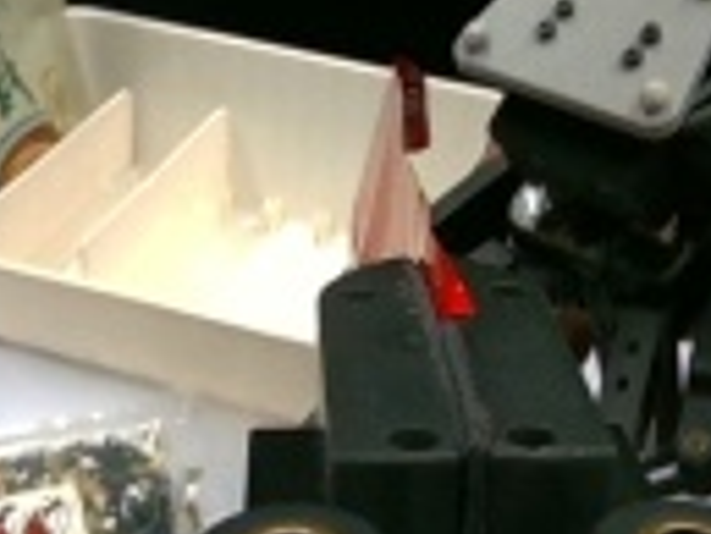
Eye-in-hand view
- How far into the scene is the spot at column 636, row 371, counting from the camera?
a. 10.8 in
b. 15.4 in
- a. 10.8 in
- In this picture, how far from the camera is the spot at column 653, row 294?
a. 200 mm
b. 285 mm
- b. 285 mm
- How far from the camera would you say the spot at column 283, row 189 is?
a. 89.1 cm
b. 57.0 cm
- b. 57.0 cm
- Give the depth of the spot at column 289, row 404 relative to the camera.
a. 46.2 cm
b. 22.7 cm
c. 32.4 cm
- a. 46.2 cm
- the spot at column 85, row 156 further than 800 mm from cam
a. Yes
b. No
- b. No
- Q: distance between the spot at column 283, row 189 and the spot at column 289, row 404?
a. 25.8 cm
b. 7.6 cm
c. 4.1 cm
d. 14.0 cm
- d. 14.0 cm
